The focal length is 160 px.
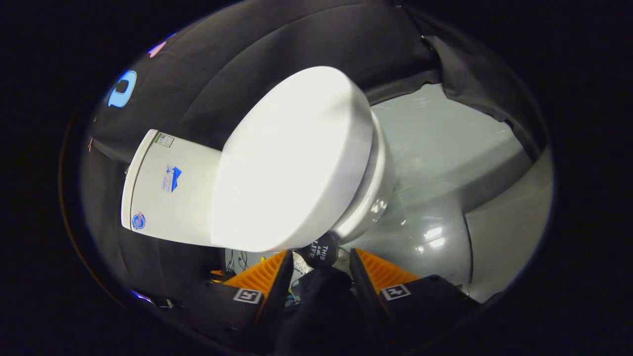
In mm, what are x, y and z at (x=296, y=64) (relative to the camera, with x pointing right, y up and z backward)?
(-88, 503, -429)

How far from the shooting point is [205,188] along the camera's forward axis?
39.1 cm

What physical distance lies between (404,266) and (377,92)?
803 mm

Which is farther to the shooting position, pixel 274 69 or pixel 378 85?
pixel 378 85

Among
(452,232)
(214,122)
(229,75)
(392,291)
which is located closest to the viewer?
(392,291)

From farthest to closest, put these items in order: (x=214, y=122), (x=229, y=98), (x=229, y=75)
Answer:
(x=214, y=122) → (x=229, y=98) → (x=229, y=75)

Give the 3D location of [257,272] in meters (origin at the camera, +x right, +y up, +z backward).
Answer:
(-0.047, -0.075, -0.098)

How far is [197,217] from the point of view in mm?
347

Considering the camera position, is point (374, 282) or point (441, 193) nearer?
point (374, 282)

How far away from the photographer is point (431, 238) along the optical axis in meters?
0.368

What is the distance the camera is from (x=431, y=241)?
366 mm

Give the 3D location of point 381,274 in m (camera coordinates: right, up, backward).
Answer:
(0.042, -0.071, -0.090)

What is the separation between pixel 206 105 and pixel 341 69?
0.588 m

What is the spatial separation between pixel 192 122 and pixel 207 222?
576 mm

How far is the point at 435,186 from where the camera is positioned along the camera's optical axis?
405 millimetres

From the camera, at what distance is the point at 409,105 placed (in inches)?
20.51

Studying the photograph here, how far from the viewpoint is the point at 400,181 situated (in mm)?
477

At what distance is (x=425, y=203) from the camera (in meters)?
0.412

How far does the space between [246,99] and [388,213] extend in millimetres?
728

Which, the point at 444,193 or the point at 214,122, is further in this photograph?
the point at 214,122

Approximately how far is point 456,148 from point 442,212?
0.249 m

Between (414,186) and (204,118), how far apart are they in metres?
0.906

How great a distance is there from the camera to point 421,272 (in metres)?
0.346
